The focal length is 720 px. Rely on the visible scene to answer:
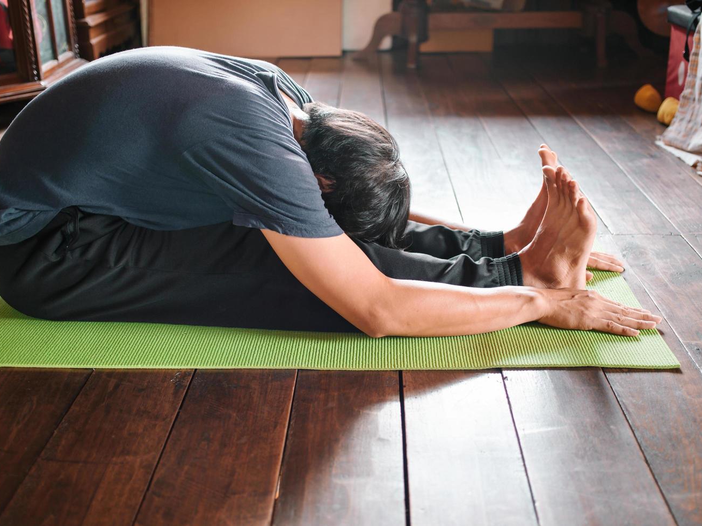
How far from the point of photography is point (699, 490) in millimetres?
1056

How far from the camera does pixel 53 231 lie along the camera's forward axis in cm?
139

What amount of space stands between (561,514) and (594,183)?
159 cm

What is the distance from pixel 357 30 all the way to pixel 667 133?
7.87 feet

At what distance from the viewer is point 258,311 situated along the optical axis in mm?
1454

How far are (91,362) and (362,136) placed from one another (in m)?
0.66

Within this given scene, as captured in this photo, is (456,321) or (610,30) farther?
(610,30)

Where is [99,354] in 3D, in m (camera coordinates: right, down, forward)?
(-0.48, 0.18, 1.40)

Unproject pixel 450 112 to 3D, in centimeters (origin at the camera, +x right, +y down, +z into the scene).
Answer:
(45, -68, 327)

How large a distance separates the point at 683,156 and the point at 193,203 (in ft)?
6.50

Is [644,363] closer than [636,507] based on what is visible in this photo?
No

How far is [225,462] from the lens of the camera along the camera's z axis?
1.12 m

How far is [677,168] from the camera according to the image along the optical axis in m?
2.52

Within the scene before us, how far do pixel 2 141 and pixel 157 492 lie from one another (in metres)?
0.72

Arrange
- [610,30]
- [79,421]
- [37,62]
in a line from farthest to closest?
[610,30], [37,62], [79,421]

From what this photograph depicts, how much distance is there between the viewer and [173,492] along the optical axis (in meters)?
1.06

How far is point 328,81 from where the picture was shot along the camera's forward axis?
150 inches

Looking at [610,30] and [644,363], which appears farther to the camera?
[610,30]

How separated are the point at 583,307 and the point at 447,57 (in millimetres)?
3368

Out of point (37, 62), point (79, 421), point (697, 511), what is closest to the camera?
point (697, 511)

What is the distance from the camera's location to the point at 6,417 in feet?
4.02

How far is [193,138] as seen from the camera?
1.17 metres

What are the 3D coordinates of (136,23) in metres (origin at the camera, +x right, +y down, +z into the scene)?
(-1.35, -1.50, 4.55)
